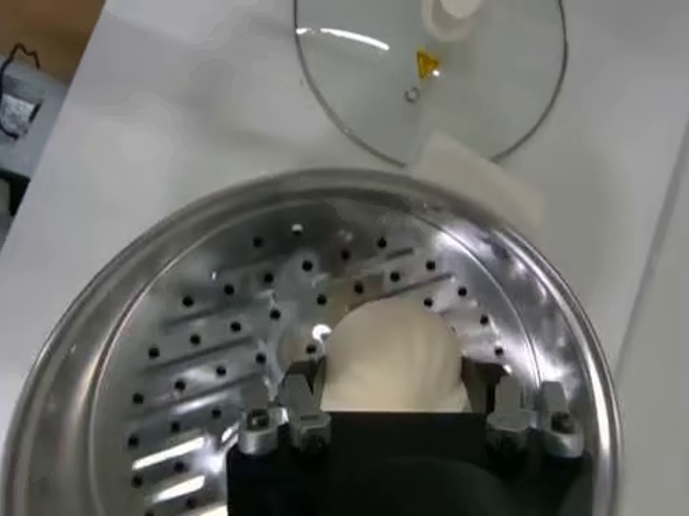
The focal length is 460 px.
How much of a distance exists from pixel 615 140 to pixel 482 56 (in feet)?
0.56

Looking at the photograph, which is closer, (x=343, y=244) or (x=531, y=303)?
(x=531, y=303)

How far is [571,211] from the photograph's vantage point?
1.542 feet

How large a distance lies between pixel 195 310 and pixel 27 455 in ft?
0.34

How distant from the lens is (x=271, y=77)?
44.3 cm

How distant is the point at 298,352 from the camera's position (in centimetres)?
28.9

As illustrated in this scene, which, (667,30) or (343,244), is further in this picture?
(667,30)

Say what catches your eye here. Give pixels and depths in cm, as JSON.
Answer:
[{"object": "smooth creamy-white dough bun", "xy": [395, 358], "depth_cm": 22.9}, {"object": "perforated steel tray", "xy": [221, 351], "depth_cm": 28.3}]

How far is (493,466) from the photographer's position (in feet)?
0.45

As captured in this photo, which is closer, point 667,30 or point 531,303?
point 531,303

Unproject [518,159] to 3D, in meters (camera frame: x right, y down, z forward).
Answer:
(0.180, -0.102, 0.464)

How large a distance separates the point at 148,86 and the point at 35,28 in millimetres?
910

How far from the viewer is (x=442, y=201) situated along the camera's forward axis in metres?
0.24

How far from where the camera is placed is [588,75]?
47.5cm

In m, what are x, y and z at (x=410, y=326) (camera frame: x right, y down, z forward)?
(0.034, 0.035, 0.234)

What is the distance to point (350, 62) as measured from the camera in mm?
449

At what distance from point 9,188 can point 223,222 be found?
79.5 cm

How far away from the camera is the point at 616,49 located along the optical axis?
480 mm
